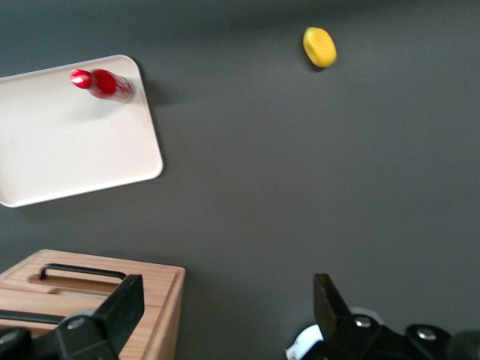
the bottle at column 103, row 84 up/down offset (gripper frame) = up: 16.9 cm
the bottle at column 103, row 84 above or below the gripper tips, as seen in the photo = above
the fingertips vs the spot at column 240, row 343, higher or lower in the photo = higher
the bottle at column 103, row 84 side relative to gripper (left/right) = left
